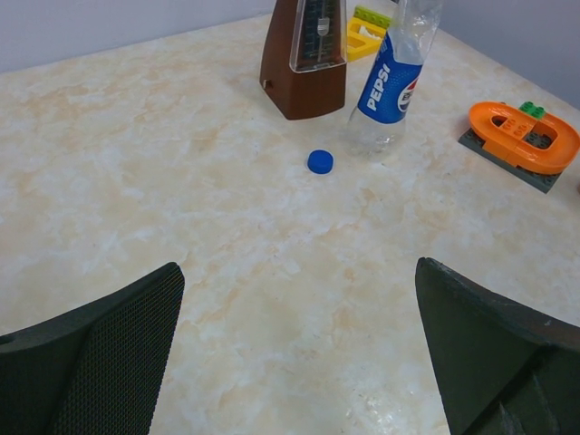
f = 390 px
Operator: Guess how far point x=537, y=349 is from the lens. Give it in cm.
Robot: 7.3 centimeters
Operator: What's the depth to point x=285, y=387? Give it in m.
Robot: 0.309 meters
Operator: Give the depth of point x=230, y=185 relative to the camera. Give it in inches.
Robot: 17.3 inches
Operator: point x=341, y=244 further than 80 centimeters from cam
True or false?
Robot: false
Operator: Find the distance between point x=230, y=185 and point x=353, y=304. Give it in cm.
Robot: 18.7 centimeters
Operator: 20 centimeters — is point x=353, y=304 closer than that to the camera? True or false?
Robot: false
